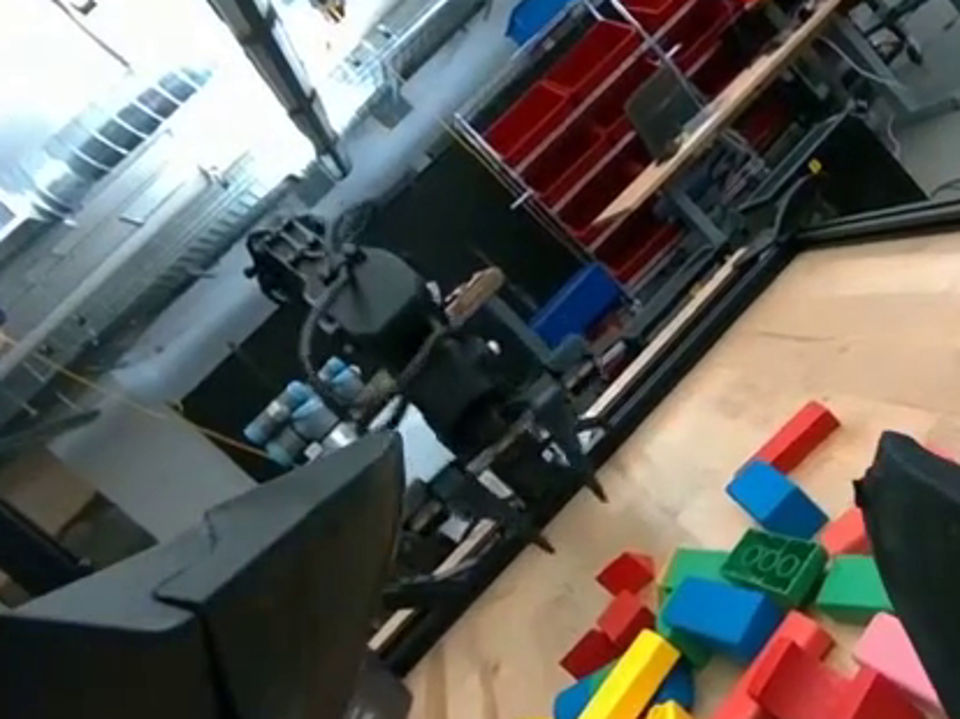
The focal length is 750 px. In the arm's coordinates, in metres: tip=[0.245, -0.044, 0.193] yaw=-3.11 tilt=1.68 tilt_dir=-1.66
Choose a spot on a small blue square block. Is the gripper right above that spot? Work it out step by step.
Small blue square block: pixel (729, 615)
Going straight down, the gripper lands: below the picture
Offset right in the picture ≈ -0.078 m
Offset up in the picture ≈ 0.235 m
Picture right, in the arm's axes = (cos(yaw), sin(yaw)) = (cos(-3.11), sin(-3.11)) = (-1.000, -0.032)
Picture up, in the arm's axes = (-sin(yaw), cos(yaw)) = (0.032, -1.000)
Move = offset right × picture right + offset up × picture up = -0.078 × (-1.000, -0.032) + 0.235 × (0.032, -1.000) = (0.086, -0.233) m
New position = tip + move = (0.245, -0.044) + (0.086, -0.233) = (0.331, -0.277) m
Distance to move = √(0.086² + (-0.233)²) = 0.248 m
Lined up (within 0.02 m)? 0.248 ≥ 0.02, so no
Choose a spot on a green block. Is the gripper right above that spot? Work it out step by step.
Green block: pixel (852, 594)
Going straight down, the gripper lands: below the picture
Offset right in the picture ≈ -0.024 m
Offset up in the picture ≈ 0.207 m
Picture right, in the arm's axes = (cos(yaw), sin(yaw)) = (cos(-3.11), sin(-3.11)) = (-1.000, -0.032)
Picture up, in the arm's axes = (-sin(yaw), cos(yaw)) = (0.032, -1.000)
Move = offset right × picture right + offset up × picture up = -0.024 × (-1.000, -0.032) + 0.207 × (0.032, -1.000) = (0.031, -0.206) m
New position = tip + move = (0.245, -0.044) + (0.031, -0.206) = (0.276, -0.250) m
Distance to move = √(0.031² + (-0.206)²) = 0.208 m
Lined up (within 0.02 m)? 0.208 ≥ 0.02, so no
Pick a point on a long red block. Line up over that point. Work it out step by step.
Long red block: pixel (810, 427)
Going straight down, the gripper lands: below the picture
Offset right in the picture ≈ 0.014 m
Offset up in the picture ≈ 0.359 m
Picture right, in the arm's axes = (cos(yaw), sin(yaw)) = (cos(-3.11), sin(-3.11)) = (-1.000, -0.032)
Picture up, in the arm's axes = (-sin(yaw), cos(yaw)) = (0.032, -1.000)
Move = offset right × picture right + offset up × picture up = 0.014 × (-1.000, -0.032) + 0.359 × (0.032, -1.000) = (-0.003, -0.359) m
New position = tip + move = (0.245, -0.044) + (-0.003, -0.359) = (0.242, -0.403) m
Distance to move = √((-0.003)² + (-0.359)²) = 0.359 m
Lined up before moving (within 0.02 m)? 0.359 ≥ 0.02, so no
